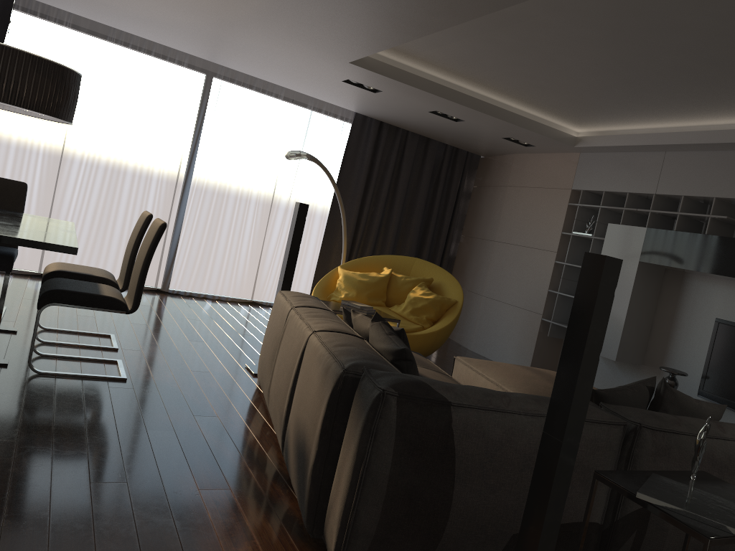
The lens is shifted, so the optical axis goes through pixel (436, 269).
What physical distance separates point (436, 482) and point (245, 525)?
790 millimetres

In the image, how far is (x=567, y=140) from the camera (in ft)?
21.4

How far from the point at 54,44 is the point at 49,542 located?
554cm

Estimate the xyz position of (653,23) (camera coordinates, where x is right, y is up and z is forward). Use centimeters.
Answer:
(123, 140, 359)

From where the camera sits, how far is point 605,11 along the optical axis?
3570 millimetres

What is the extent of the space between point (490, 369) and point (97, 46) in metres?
5.03

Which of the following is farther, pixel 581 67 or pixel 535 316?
pixel 535 316

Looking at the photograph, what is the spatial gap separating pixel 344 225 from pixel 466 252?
217 centimetres

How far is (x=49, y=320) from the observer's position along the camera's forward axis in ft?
15.5

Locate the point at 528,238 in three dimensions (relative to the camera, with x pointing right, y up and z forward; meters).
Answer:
(1.06, 0.35, 7.29)

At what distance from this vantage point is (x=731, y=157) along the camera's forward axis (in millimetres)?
5241

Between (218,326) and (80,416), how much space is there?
2.84 metres

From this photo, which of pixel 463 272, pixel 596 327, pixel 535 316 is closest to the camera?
pixel 596 327

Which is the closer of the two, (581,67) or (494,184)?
(581,67)

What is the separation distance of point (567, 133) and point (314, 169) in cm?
310

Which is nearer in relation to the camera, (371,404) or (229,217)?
(371,404)

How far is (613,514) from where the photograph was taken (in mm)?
2514

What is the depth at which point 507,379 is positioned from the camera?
168 inches

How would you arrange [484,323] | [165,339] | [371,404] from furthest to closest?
1. [484,323]
2. [165,339]
3. [371,404]

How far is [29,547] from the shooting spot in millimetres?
1950

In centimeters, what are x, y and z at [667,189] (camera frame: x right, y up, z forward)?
(210, 73, 575)

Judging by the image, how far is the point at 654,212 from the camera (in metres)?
5.82

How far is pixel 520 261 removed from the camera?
24.1 feet
